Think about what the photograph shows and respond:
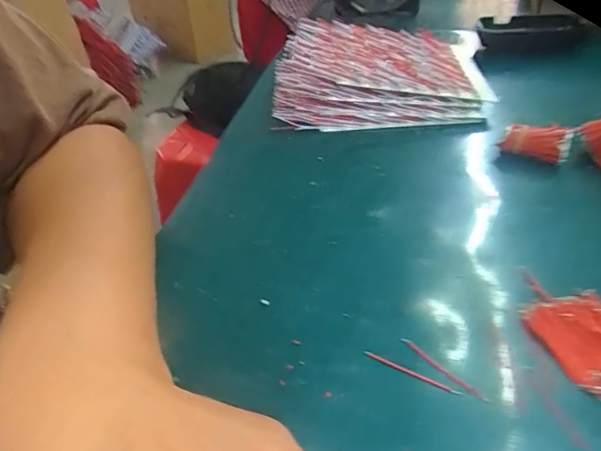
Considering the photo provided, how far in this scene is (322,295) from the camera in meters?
0.261

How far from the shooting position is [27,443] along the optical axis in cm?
12.3

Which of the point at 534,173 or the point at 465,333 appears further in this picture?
the point at 534,173

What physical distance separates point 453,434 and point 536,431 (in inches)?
1.39

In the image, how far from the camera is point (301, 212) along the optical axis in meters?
0.321

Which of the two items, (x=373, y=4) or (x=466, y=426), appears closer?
(x=466, y=426)

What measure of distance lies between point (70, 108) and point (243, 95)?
1.959 ft

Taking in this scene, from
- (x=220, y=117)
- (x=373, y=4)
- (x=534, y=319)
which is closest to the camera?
(x=534, y=319)

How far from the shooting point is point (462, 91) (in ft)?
1.285

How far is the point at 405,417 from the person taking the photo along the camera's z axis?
203mm

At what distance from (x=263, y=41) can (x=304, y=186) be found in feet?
2.775

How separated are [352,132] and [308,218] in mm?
124

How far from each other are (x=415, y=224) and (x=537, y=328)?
0.100 meters

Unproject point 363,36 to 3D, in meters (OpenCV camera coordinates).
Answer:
(0.064, -0.191, 0.463)

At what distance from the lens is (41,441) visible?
0.123 meters

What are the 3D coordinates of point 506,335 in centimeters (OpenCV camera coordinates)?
(10.5, 5.6, 23.1)

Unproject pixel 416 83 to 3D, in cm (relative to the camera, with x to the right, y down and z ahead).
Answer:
(10.0, -12.3, 39.3)

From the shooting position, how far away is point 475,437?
0.636 ft

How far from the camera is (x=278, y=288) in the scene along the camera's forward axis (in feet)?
0.886

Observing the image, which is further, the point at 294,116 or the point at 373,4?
the point at 373,4

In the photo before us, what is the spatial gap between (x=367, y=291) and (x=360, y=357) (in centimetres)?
4.4

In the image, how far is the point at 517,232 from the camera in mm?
282

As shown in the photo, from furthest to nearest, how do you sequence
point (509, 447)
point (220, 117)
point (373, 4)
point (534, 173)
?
1. point (220, 117)
2. point (373, 4)
3. point (534, 173)
4. point (509, 447)
